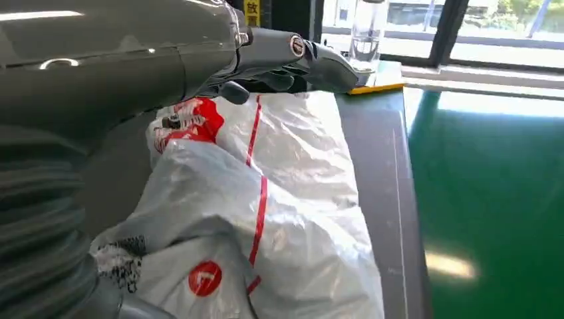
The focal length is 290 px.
The spot at (110, 170) appears at a camera distance of thirty-four centimetres.
The spot at (384, 233) appears at a camera distance of twenty-two centimetres.
The spot at (370, 215) appears at a camera distance of twenty-four centimetres.
The spot at (390, 119) appears at a camera distance of thirty-eight centimetres.
The spot at (388, 236) appears at a camera distance of twenty-one centimetres.
The spot at (392, 264) appears at a camera distance of nineteen centimetres.
